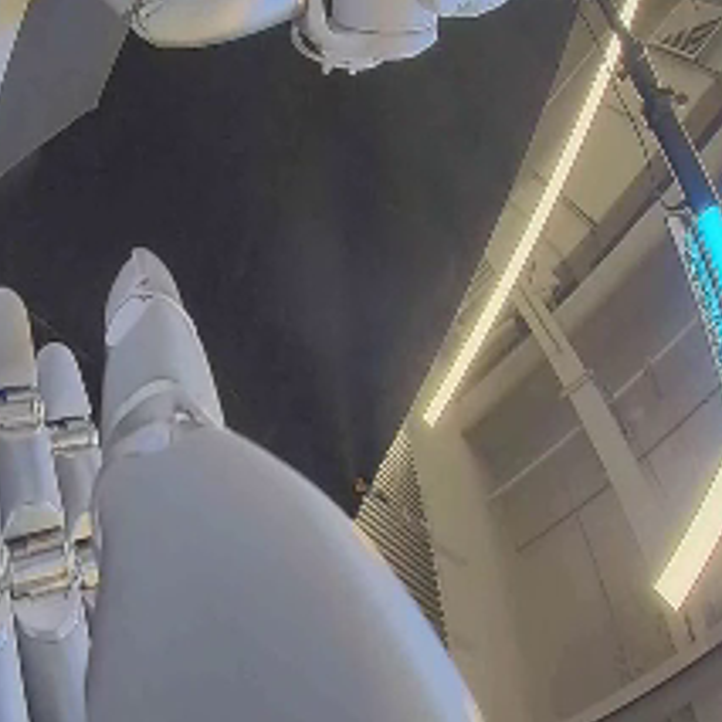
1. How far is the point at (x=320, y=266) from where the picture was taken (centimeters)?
126.9 centimeters
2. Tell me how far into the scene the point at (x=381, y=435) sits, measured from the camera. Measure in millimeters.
1519 millimeters
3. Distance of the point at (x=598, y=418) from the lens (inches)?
98.2 inches
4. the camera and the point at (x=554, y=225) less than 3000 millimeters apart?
no
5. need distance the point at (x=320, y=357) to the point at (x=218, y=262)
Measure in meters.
0.370 meters
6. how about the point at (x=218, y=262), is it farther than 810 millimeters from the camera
yes
